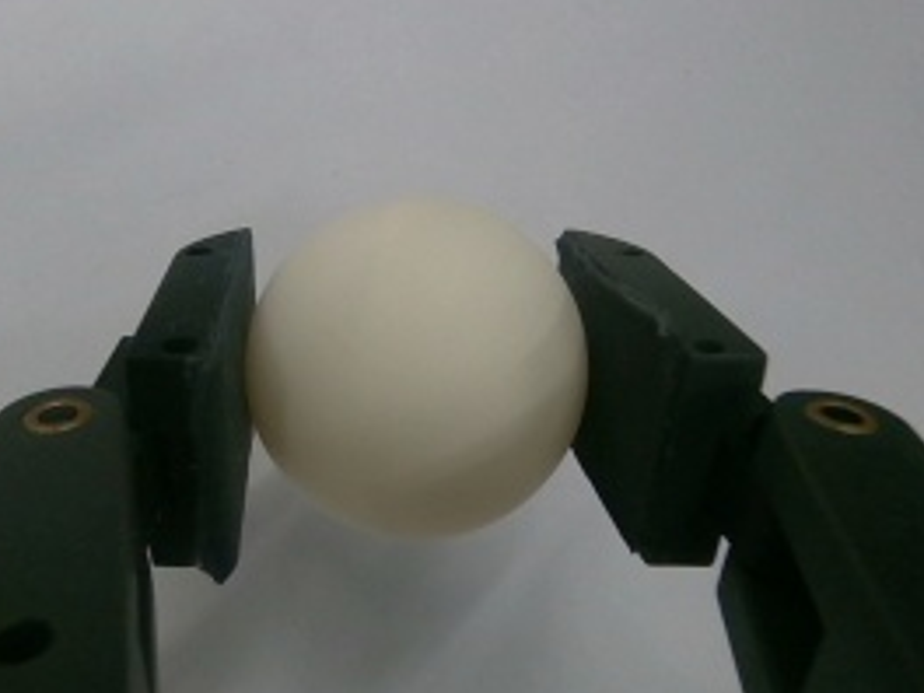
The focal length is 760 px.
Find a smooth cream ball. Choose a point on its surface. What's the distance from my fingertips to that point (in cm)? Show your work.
Where the fingertips would meet: at (389, 328), depth ~ 10.8 cm
Smooth cream ball: at (414, 334), depth ~ 8.5 cm
Ahead = object depth - fingertip depth = 8.5 - 10.8 = -2.3 cm
Right of the fingertips ~ 0.2 cm
Down from the fingertips ~ 0.2 cm
Total distance = sqrt(ahead**2 + right**2 + down**2) = sqrt((-2.3)**2 + 0.2**2 + 0.2**2) = 2.3 cm
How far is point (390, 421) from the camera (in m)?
0.09
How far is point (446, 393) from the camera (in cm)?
8.4
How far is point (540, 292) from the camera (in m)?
0.09
